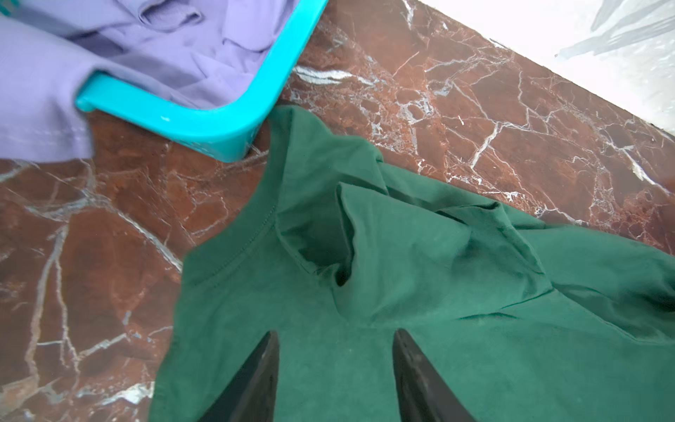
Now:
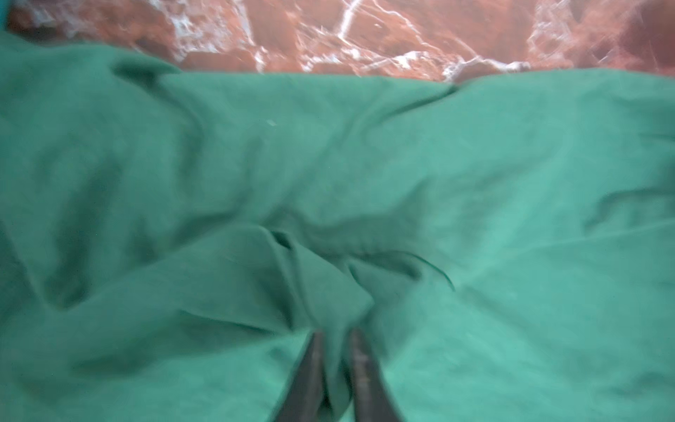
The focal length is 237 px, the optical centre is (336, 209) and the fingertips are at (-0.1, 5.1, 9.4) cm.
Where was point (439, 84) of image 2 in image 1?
[537, 221]
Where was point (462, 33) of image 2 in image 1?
[547, 189]
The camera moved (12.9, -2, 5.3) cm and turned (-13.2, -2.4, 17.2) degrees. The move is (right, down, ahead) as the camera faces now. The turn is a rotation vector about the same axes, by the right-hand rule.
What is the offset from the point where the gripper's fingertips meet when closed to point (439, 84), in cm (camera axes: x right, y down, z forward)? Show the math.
Match in image 1: (537, 221)
Lens distortion: small
With the camera's turn undone = (537, 221) rotated by (13.2, 2.4, -17.2) degrees = (550, 99)
Parallax in x = 550 - 439 = 111 px
Pixels from centre = 550 - 336 = 214 px
Depth = (focal length * move right - pixels from centre * move ahead) / parallax = (237 * 12.9 - 214 * 5.3) / 111 = (3057.3 - 1134.2) / 111 = 1923.1 / 111 = 17.3 cm
Right of the camera: about 7.6 cm
Down from the camera: about -8.7 cm
From the fingertips = (right, down, depth) - fingertips = (7.6, -8.7, 17.3) - (-0.1, 5.1, 9.4) = (7.7, -13.8, 7.9) cm
Between the fingers? no
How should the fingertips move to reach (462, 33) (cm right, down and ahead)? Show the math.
Match in image 1: (547, 189)
Lens distortion: small
With the camera's turn undone = (547, 189) rotated by (13.2, 2.4, -17.2) degrees = (558, 58)
Parallax in x = 558 - 462 = 96 px
Pixels from centre = 558 - 336 = 222 px
Depth = (focal length * move right - pixels from centre * move ahead) / parallax = (237 * 12.9 - 222 * 5.3) / 96 = (3057.3 - 1176.6) / 96 = 1880.7 / 96 = 19.6 cm
Right of the camera: about 10.5 cm
Down from the camera: about -13.7 cm
From the fingertips = (right, down, depth) - fingertips = (10.5, -13.7, 19.6) - (-0.1, 5.1, 9.4) = (10.6, -18.8, 10.2) cm
Between the fingers? no
